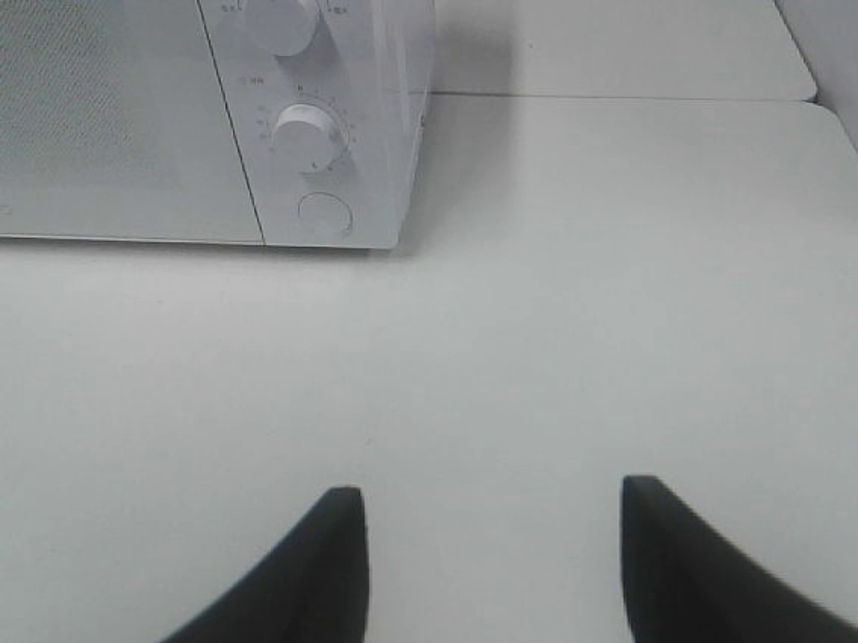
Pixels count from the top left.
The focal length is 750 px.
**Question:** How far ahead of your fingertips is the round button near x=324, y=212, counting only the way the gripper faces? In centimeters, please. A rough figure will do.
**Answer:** 40 cm

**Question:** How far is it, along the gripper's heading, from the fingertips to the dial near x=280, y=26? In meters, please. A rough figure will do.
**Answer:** 0.33 m

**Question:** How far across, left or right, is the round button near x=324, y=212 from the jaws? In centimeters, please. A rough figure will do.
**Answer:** left: 10 cm

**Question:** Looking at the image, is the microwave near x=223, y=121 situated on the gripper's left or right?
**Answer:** left

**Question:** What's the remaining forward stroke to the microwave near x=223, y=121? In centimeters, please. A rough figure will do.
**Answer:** 37 cm

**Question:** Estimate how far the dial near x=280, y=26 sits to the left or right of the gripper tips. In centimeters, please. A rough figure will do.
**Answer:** left: 10 cm

